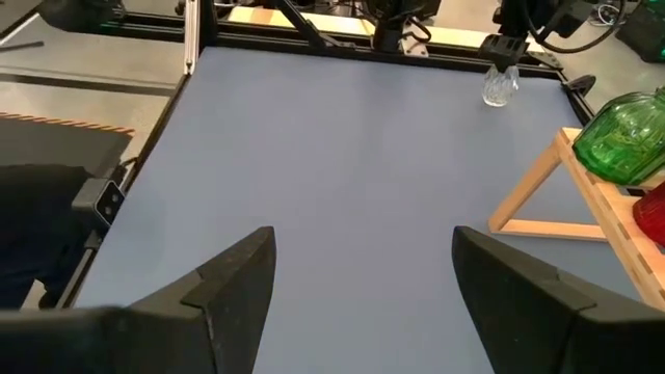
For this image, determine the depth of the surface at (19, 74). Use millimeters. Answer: It's 1900 mm away.
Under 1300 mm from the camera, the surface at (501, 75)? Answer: Yep.
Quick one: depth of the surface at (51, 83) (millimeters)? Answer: Roughly 1874 mm from the viewpoint.
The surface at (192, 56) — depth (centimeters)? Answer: Somewhere near 61.5 cm.
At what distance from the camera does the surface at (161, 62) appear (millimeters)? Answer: It's roughly 2108 mm from the lens.
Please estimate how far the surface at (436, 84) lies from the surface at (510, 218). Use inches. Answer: Just about 13.3 in.
